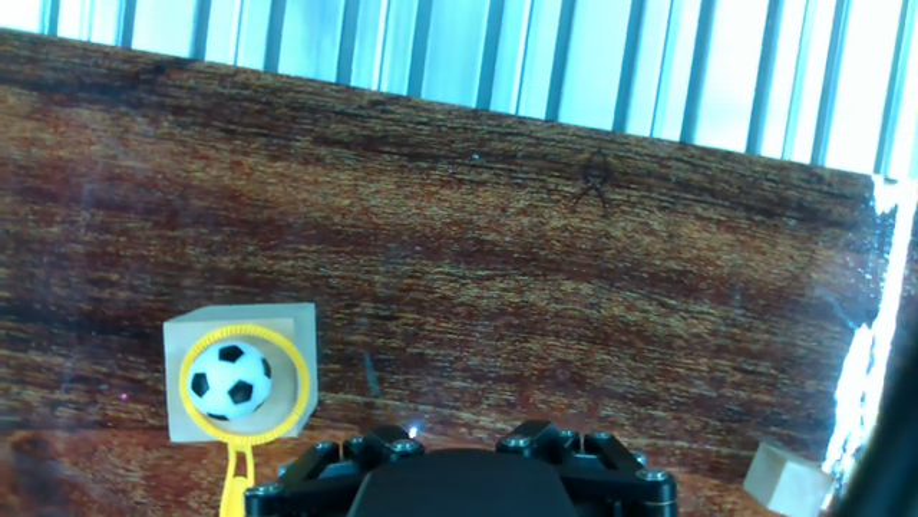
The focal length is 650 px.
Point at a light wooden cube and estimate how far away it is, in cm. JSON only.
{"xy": [289, 318], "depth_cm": 31.3}
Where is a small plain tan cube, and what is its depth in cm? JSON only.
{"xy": [789, 486], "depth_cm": 36.2}
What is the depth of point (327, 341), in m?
0.37
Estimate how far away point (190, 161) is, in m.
0.36
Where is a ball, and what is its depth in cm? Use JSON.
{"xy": [231, 368], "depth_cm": 28.1}
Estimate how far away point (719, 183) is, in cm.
37.8
